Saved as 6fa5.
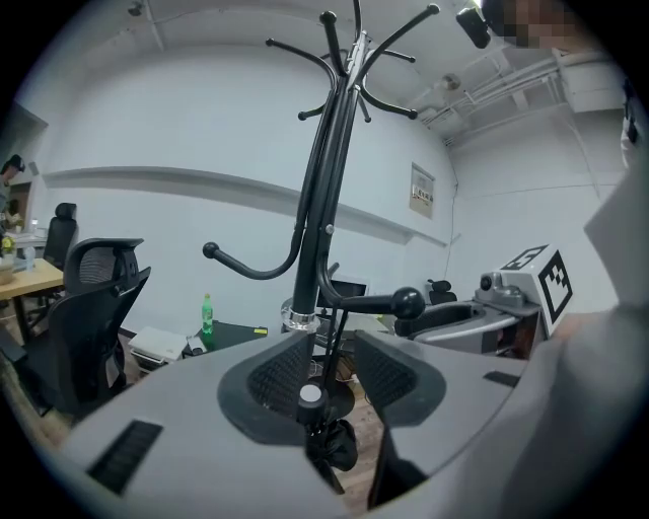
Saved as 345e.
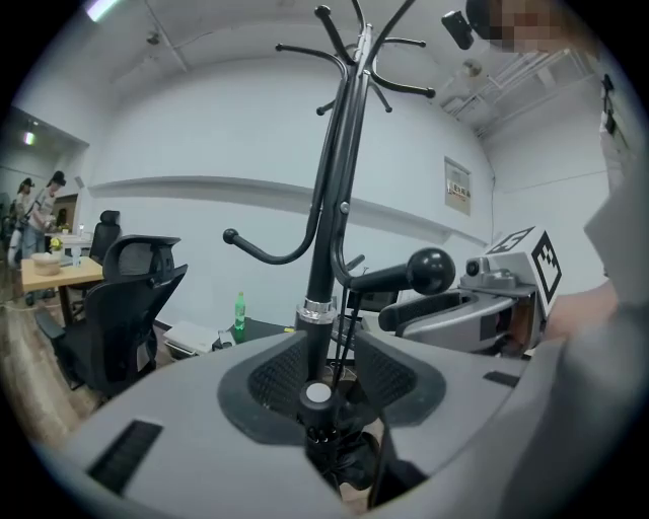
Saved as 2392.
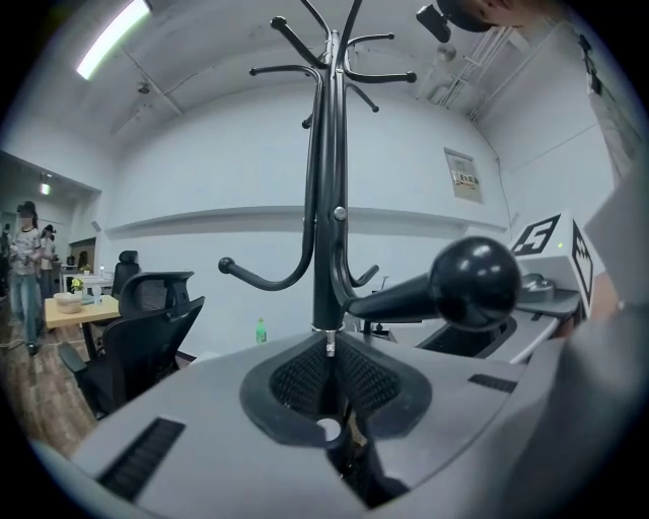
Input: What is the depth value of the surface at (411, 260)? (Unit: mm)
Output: 1148mm
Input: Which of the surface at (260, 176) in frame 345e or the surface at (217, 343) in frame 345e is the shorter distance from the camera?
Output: the surface at (217, 343) in frame 345e
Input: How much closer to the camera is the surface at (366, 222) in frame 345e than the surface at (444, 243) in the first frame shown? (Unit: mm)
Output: 458mm
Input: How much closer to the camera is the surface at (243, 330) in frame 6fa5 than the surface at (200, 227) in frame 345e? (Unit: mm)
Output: 165mm
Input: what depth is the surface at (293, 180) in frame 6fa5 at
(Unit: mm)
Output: 987mm
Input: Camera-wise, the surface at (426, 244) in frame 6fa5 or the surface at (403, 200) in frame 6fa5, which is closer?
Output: the surface at (403, 200) in frame 6fa5
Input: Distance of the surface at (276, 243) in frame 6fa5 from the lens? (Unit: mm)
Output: 1104mm
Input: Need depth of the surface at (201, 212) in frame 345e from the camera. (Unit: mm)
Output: 1031mm
